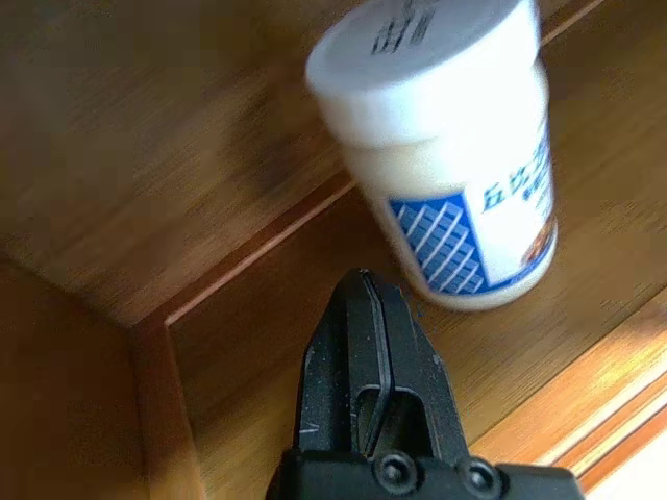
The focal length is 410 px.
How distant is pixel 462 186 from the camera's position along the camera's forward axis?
0.113 meters

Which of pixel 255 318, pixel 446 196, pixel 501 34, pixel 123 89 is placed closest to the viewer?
pixel 501 34

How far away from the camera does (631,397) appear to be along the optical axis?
0.118 meters

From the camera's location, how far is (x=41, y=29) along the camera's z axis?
0.476 feet

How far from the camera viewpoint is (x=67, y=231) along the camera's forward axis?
18.9 centimetres

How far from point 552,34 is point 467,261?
0.619 ft

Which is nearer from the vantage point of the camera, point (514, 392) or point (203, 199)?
point (514, 392)

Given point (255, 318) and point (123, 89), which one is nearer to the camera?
point (123, 89)

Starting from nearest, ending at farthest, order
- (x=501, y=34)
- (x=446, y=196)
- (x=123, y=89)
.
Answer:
(x=501, y=34), (x=446, y=196), (x=123, y=89)

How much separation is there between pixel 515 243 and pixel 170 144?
153 millimetres

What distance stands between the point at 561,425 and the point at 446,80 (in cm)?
10.4

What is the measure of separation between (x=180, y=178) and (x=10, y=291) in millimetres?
86

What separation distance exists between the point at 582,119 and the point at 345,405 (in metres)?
0.190

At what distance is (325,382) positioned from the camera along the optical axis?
72 millimetres

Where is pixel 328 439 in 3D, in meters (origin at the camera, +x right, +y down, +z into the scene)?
(-0.001, 0.030, 0.064)

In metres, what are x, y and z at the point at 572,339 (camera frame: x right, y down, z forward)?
(0.079, 0.029, 0.134)

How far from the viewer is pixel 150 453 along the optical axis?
174 mm

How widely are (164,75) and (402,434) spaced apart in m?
0.168

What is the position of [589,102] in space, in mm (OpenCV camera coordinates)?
(123, -72, 195)

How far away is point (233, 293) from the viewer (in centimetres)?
22.3

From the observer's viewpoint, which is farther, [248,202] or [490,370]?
[248,202]

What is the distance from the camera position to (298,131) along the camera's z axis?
0.695 ft

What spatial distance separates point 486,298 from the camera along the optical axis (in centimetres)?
14.8
